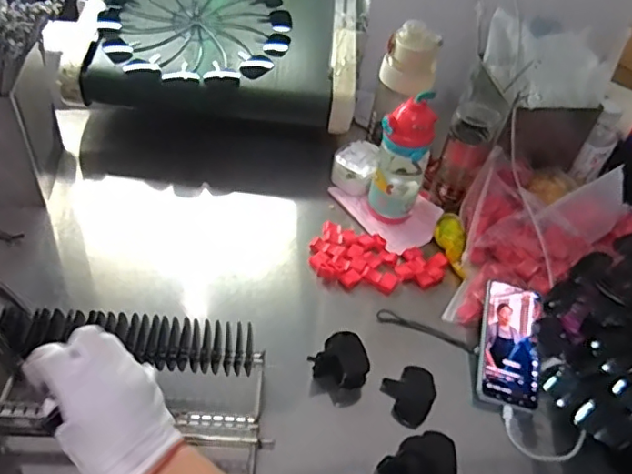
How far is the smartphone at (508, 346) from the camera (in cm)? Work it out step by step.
Edges: (517, 286), (504, 405)
Actual size across the view ≈ 15.2 cm
Size in the image = √((517 − 504)² + (405 − 286)²) = 120 px
Focal length ≈ 560 px
Depth = focal length × actual size ÷ size in the image = 560 × 15.2 ÷ 120 = 70.9 cm
